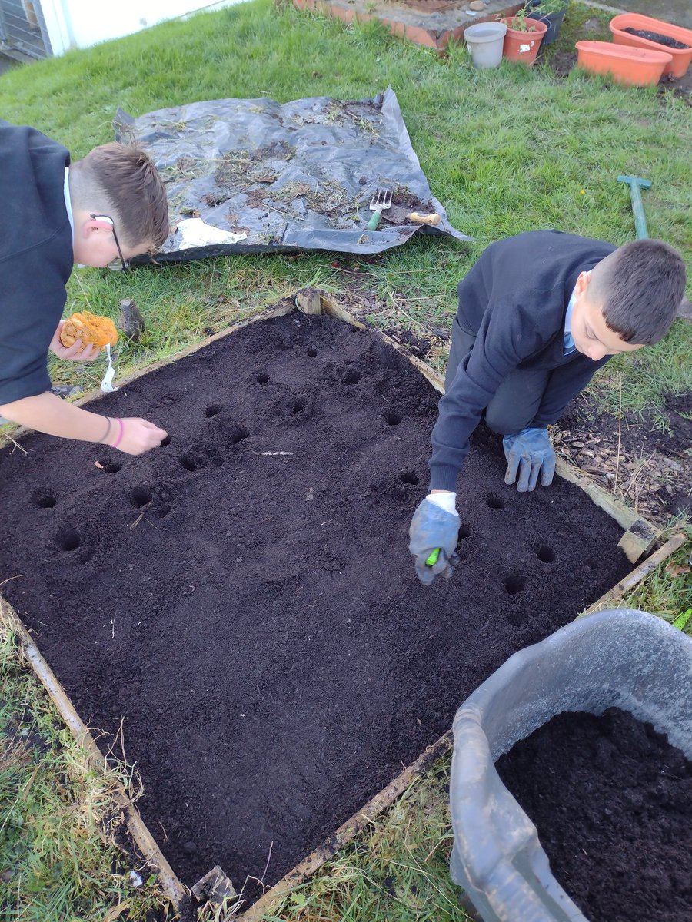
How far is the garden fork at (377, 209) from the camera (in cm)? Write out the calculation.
Opposite edges: (379, 190), (374, 230)
Physical span ≈ 24.8 cm
Apparent span = √((379 - 374)² + (230 - 190)²) = 40 px
Focal length ≈ 610 px
Distance from the camera = focal length × physical span / apparent span = 610 × 24.8 / 40 = 378.2 cm
